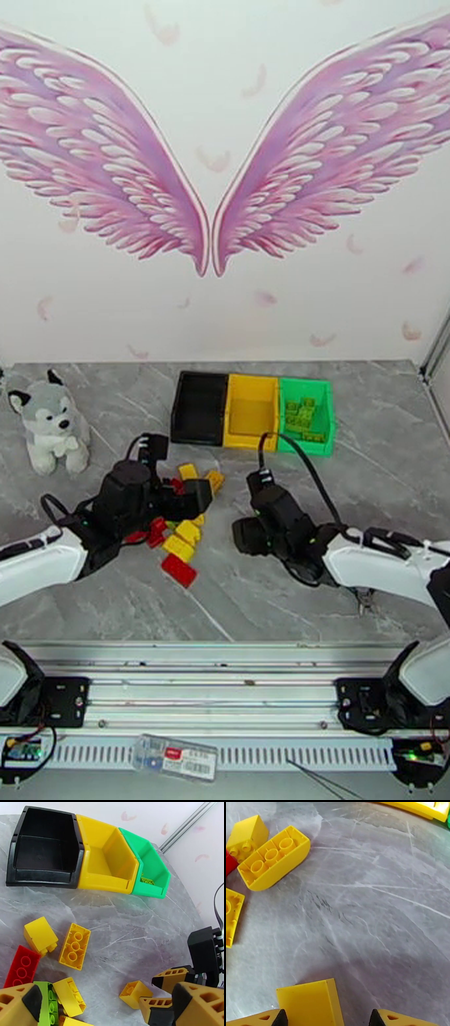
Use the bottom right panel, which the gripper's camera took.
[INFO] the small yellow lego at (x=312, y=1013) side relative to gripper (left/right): Left
